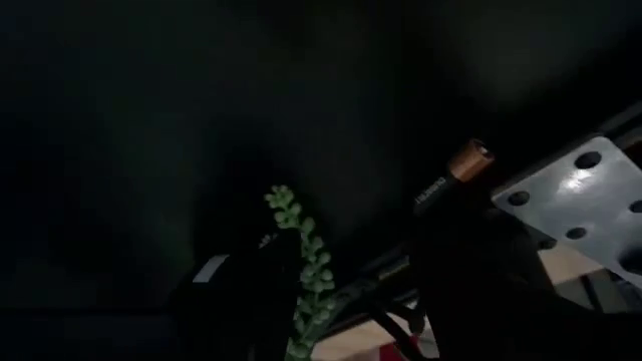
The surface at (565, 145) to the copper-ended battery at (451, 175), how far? distance from the surface at (565, 145) to the copper-ended battery at (451, 175) is roughly 1.9 in
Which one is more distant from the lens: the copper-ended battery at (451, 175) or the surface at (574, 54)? In terms of distance to the camera, between the copper-ended battery at (451, 175) and the surface at (574, 54) the larger belongs to the copper-ended battery at (451, 175).
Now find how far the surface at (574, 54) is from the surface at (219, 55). The surface at (219, 55) and the surface at (574, 54) sit about 5.3 in from each other.
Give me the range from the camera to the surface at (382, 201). From where the picture was taken, the surface at (382, 201) is about 7.5 in away.
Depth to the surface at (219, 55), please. The camera depth at the surface at (219, 55) is 4.9 in.
